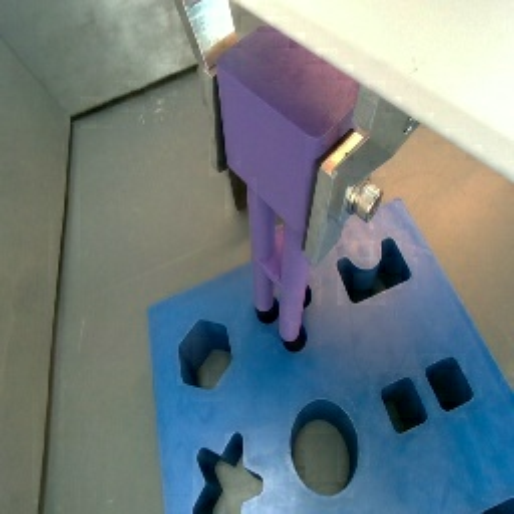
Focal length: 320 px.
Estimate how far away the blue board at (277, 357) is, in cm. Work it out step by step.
Physical size: about 23.9 cm
Opposite edges: (153, 357), (490, 357)
Apparent size = 490 - 153 = 337 px
Distance from the camera = focal length * physical size / apparent size = 320 * 23.9 / 337 = 22.7 cm
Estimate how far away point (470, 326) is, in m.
0.219
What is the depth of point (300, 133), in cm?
12.1
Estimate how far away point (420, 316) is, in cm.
22.7
